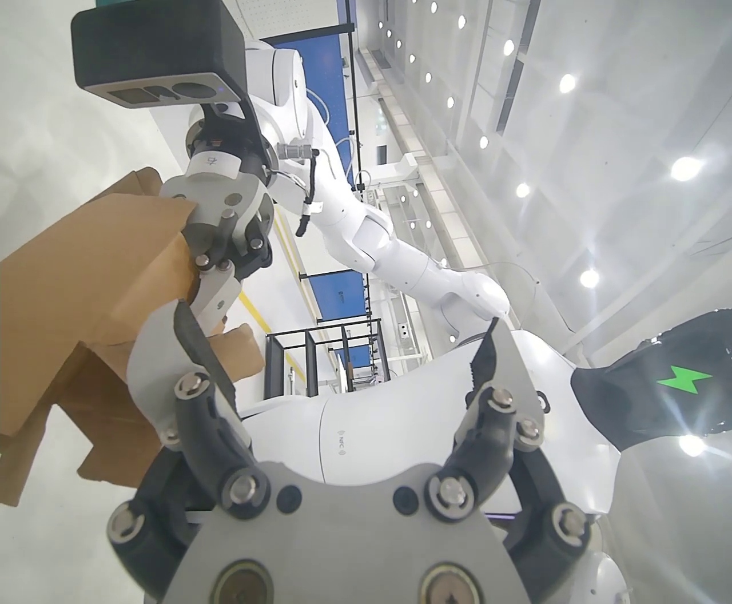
Question: distance camera pixel 204,144
(Unit: inches) Digits only.
Answer: 7.7

Question: Is pixel 258,202 farther from the camera than pixel 390,389, or is it the other way around?
Answer: pixel 390,389

Question: How far away does pixel 115,177 sit from the point where this was shot? (Unit: inches) Digits only.
Answer: 13.4

Question: Estimate, in the real 3D scene, the distance from pixel 258,202 to pixel 461,27. (Unit: inches) Digits only.
Answer: 279.0

